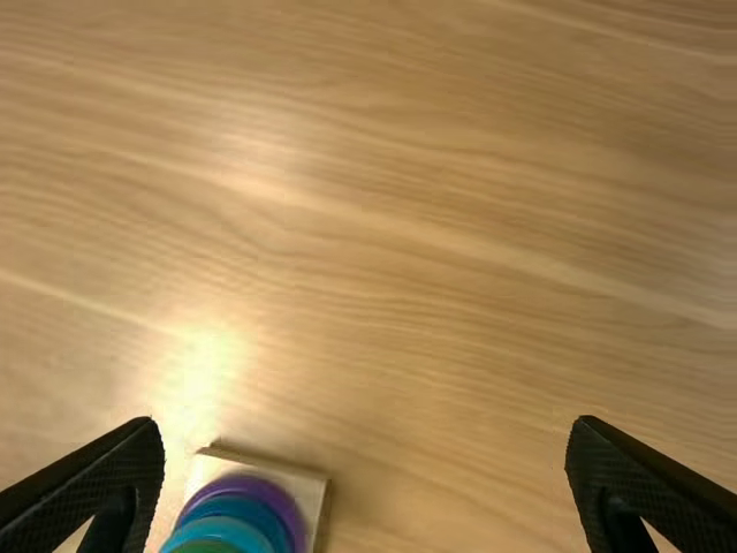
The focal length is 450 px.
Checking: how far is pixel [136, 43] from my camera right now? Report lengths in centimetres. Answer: 31.9 cm or so.
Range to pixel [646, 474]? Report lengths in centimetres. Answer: Somewhere near 6.8 cm.
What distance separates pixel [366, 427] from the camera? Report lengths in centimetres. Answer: Pixel [366, 427] sits about 29.0 cm away.
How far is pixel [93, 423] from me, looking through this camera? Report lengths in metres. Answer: Its depth is about 0.299 m.
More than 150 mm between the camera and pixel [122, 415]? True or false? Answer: true
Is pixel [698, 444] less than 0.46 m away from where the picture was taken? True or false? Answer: true
